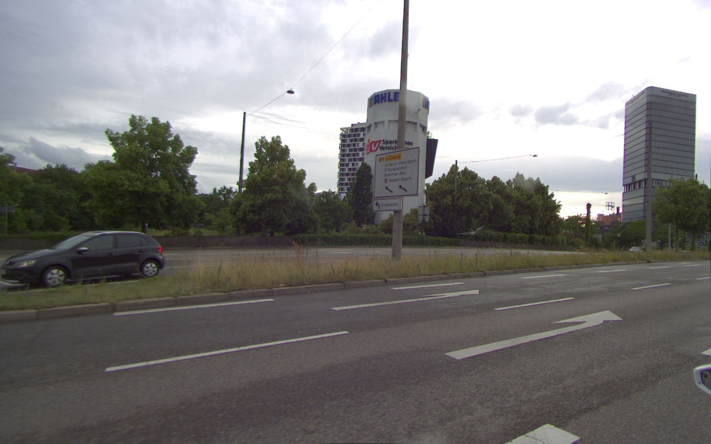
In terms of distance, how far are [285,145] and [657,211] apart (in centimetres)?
4149

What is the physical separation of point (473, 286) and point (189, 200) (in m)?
25.1

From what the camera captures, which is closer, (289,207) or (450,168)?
(289,207)

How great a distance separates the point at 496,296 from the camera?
8.20 m

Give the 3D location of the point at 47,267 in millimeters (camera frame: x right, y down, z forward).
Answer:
(-8104, 1074, 9501)

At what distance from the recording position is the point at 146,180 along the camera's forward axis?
25.6 meters

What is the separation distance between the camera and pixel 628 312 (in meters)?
6.68

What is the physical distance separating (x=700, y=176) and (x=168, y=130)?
6239 cm

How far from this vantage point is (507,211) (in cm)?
5536

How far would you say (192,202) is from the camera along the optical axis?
94.0 feet

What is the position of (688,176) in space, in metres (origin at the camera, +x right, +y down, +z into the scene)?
(43.10, -6.08, 47.51)

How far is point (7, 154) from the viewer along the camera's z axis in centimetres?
2351

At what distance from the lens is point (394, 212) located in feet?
137

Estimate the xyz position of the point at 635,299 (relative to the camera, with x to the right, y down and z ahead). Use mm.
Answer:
(6079, 1577, 7989)

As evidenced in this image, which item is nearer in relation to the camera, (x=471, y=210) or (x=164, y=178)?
(x=164, y=178)

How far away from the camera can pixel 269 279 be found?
9.18m

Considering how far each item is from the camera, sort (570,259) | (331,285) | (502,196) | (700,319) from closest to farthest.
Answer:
(700,319), (331,285), (570,259), (502,196)

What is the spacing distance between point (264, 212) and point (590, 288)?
25.4 m

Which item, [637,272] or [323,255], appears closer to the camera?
[323,255]

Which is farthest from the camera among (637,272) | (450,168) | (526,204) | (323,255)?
(526,204)

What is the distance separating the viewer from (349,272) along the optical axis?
1120 centimetres

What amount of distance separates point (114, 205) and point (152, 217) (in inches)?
103

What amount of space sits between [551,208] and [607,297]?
229 ft
